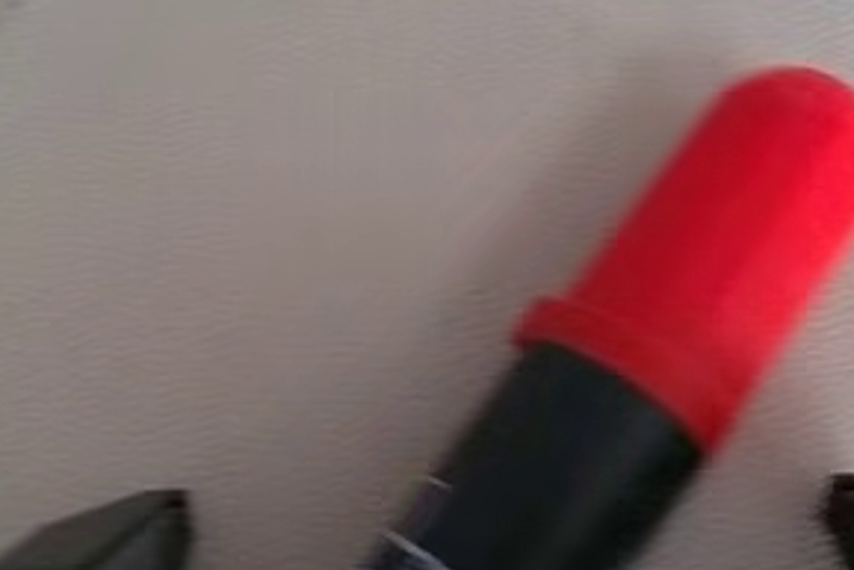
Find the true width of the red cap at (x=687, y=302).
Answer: 0.6 in
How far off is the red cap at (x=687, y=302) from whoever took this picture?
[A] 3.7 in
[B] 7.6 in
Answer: [A] 3.7 in
